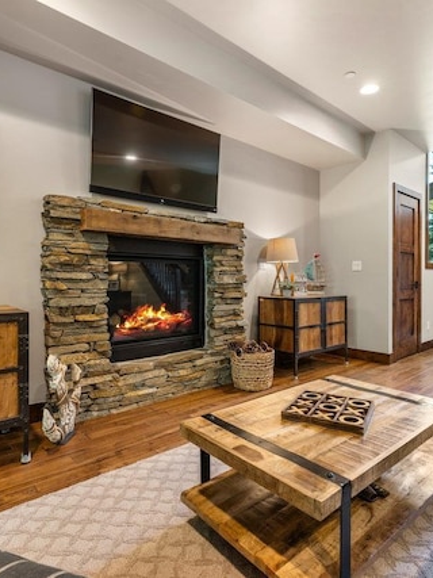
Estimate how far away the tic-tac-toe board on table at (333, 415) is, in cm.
158.9
